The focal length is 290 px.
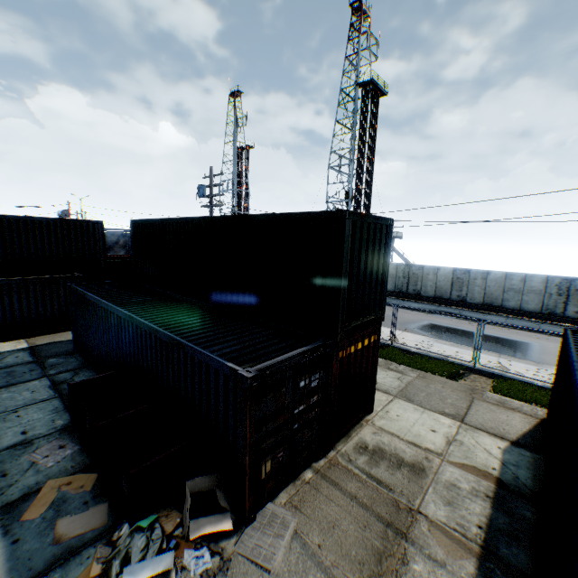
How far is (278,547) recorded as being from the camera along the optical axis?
5059 millimetres

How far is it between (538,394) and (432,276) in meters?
16.7

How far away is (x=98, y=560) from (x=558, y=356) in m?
12.2

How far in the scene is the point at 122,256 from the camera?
29.4 meters

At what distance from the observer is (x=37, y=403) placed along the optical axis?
29.6ft

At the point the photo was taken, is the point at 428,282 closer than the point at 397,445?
No

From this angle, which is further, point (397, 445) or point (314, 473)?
point (397, 445)

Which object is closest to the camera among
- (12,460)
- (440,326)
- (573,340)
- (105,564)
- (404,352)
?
(105,564)

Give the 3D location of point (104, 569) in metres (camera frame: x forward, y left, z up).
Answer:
(4.64, 2.96, -4.50)

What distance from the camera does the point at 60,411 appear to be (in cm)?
866

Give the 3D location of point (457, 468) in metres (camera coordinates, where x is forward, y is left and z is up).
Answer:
(7.01, -4.09, -4.35)

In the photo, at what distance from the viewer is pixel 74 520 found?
5.40 m

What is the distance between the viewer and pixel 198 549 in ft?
16.3

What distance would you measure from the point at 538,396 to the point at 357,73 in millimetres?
41774

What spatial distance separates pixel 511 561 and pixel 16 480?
981cm

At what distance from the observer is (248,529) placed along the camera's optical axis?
17.6 feet

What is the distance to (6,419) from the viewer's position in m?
8.20

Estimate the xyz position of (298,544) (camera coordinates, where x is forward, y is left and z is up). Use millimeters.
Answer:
(5129, -168, -4528)

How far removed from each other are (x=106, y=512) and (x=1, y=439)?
429 centimetres

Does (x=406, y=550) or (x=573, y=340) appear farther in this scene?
(x=573, y=340)

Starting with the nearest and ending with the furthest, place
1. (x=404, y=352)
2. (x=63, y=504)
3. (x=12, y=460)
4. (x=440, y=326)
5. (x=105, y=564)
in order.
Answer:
(x=105, y=564), (x=63, y=504), (x=12, y=460), (x=404, y=352), (x=440, y=326)

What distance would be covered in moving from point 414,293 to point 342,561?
25401mm

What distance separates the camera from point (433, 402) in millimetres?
9898
